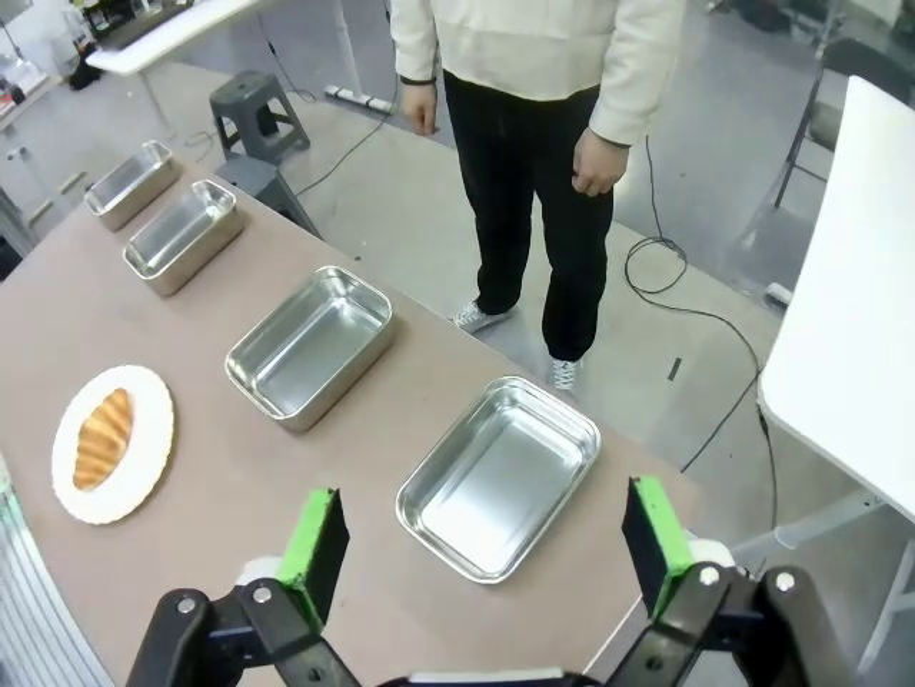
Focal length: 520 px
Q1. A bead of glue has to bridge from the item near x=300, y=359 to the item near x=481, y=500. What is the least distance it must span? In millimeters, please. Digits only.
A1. 124

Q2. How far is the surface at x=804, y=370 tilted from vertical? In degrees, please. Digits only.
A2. 89

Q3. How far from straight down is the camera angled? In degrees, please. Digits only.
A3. 32

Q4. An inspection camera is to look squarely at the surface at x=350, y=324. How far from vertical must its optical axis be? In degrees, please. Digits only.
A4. 4

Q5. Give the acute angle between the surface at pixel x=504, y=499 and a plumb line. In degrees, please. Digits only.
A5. 89

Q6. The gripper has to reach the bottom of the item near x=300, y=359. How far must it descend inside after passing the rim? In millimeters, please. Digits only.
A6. 52

